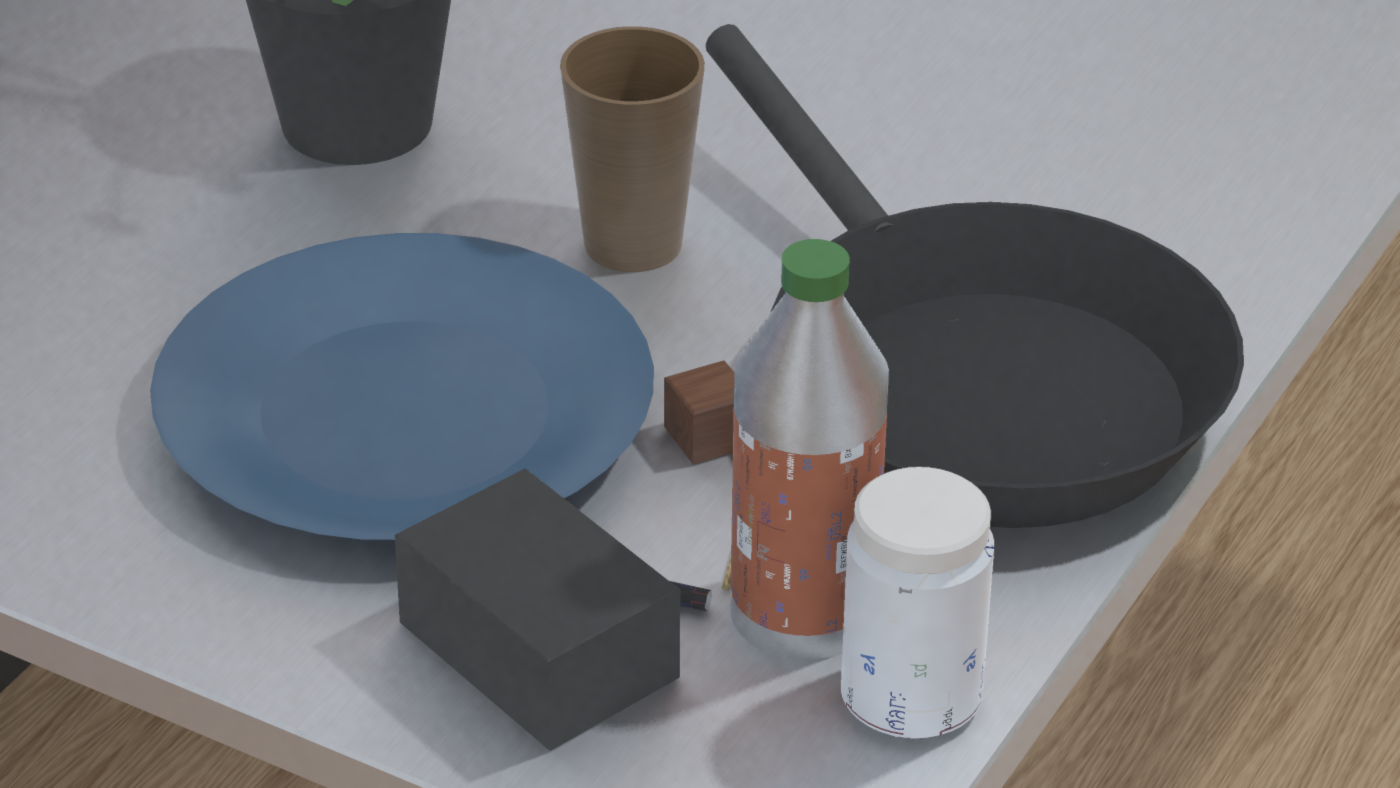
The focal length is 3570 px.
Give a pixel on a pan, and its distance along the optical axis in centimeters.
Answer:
(1017, 332), 187.3 centimeters

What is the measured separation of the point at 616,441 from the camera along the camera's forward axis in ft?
5.810

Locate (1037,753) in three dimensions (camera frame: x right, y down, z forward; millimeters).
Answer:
(243, 259, 2572)

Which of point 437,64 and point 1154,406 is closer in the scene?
point 1154,406

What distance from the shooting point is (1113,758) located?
2.569 meters

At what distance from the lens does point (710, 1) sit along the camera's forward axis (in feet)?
7.015

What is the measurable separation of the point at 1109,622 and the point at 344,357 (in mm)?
423

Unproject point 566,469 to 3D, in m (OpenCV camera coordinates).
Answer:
(-0.066, 0.037, 1.762)

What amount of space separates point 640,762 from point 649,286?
366mm

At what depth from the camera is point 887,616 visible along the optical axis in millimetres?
1585

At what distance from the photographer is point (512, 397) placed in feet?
5.989

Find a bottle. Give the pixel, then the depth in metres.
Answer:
(802, 456), 1.601 metres

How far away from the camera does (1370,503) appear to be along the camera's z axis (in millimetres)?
2799

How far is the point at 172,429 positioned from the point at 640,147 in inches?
11.28

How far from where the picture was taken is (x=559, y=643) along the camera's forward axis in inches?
62.98

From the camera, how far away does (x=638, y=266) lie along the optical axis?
1.917 meters

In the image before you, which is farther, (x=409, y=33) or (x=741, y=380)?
(x=409, y=33)

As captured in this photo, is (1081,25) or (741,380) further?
(1081,25)

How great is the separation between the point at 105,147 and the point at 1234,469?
1.136 m
